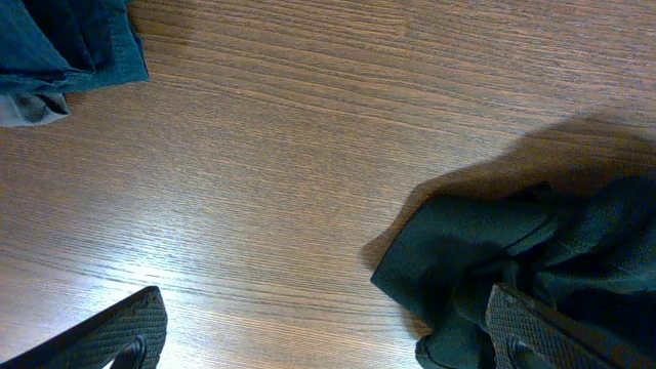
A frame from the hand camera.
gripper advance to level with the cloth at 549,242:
8.7 centimeters.
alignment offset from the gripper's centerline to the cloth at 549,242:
12.9 centimeters right / 4.2 centimeters down.
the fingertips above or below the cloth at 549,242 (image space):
Below.
